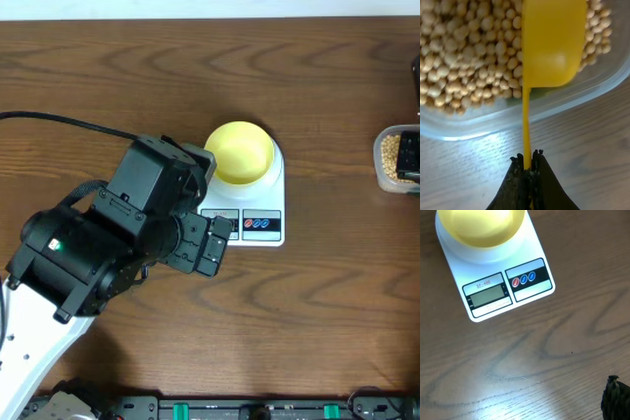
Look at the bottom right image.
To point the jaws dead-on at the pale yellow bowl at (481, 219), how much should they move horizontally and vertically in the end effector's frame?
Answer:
35 mm to the left and 65 mm up to line up with the pale yellow bowl at (481, 219).
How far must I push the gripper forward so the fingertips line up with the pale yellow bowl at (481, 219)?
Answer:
Close to 284 mm.
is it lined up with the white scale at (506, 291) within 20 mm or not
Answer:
no
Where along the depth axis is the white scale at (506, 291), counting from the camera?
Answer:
Around 343 mm.
